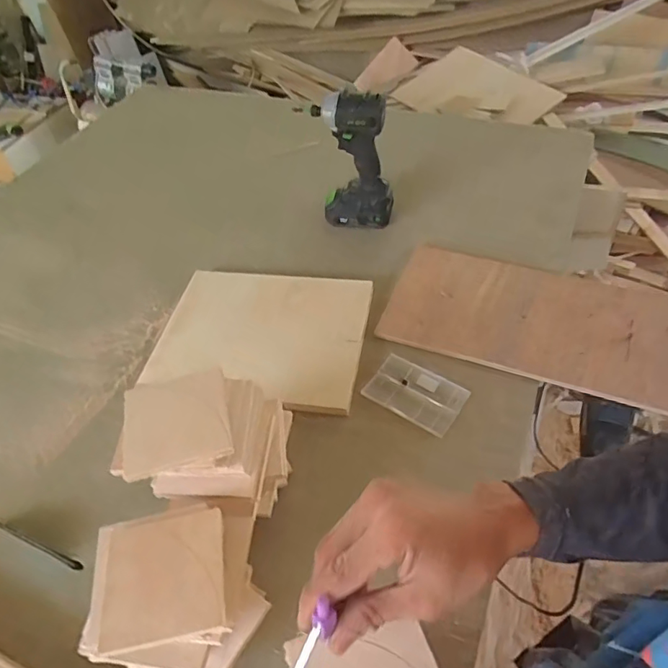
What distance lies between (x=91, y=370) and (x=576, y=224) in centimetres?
113.0

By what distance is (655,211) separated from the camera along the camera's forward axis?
5.013 ft

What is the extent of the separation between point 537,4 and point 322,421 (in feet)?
7.093

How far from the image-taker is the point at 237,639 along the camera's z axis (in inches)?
20.00

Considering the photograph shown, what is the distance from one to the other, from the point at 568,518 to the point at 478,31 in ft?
8.038

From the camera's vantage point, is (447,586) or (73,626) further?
(73,626)

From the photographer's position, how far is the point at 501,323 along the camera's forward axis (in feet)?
2.591

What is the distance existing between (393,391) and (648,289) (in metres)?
1.196

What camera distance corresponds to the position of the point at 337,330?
79.2 cm

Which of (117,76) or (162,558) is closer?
(162,558)

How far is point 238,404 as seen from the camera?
1.761 ft

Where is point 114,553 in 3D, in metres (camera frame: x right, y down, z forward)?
(-0.195, 0.195, 0.466)

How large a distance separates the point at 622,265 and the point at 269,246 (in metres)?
1.075

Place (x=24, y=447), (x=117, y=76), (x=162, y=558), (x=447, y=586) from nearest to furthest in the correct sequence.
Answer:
(x=447, y=586), (x=162, y=558), (x=24, y=447), (x=117, y=76)

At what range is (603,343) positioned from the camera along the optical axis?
0.737 meters

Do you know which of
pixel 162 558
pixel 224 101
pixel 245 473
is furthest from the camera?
pixel 224 101

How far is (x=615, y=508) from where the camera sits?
1.128ft

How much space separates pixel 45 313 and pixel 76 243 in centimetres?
17.4

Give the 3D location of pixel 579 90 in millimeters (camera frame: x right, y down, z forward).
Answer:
(803, -797, 1690)

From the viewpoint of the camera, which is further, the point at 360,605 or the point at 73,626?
the point at 73,626

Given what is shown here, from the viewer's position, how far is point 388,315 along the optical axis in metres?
0.811

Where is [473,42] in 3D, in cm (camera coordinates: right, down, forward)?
(62.4, -130.8, 231.9)

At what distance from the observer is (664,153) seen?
1.637 meters
